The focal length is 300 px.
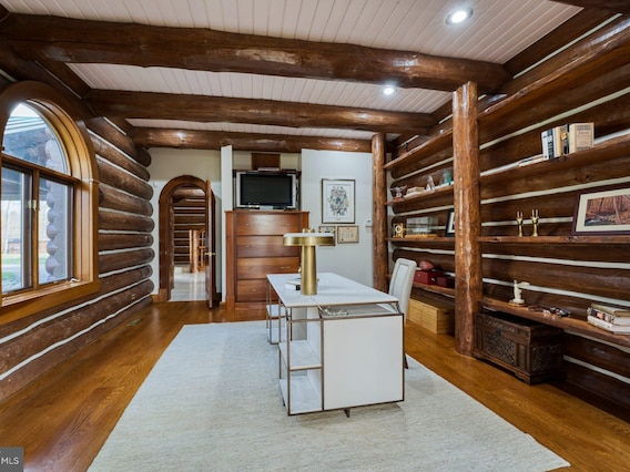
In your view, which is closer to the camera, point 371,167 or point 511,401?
point 511,401

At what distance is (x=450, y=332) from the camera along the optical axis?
3.81 meters

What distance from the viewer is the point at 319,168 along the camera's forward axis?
17.8ft

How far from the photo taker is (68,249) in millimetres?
3196

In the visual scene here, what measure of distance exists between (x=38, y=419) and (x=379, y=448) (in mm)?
2220

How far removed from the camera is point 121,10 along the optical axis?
221 centimetres

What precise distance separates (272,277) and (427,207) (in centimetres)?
284

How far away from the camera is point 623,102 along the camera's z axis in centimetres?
220

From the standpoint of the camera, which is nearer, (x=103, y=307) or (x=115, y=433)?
(x=115, y=433)

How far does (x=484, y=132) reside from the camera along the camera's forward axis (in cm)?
337

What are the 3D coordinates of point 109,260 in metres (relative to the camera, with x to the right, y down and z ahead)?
(-2.70, 0.33, 3.78)

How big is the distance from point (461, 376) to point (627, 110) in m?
2.32

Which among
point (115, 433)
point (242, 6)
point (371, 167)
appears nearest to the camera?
point (115, 433)

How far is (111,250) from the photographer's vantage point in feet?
12.9

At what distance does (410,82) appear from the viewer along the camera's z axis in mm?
2977

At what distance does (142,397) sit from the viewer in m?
2.18

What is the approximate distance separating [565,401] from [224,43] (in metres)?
3.81

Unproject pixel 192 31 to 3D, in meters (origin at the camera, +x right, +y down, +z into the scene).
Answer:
(-1.02, -1.69, 2.42)

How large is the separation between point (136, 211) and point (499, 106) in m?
4.94

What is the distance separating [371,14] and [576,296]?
9.12ft

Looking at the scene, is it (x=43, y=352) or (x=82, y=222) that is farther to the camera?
(x=82, y=222)

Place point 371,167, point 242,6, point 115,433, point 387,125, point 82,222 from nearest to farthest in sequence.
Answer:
point 115,433
point 242,6
point 82,222
point 387,125
point 371,167

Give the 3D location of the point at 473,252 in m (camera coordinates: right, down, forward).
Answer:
(1.56, 0.16, 3.04)
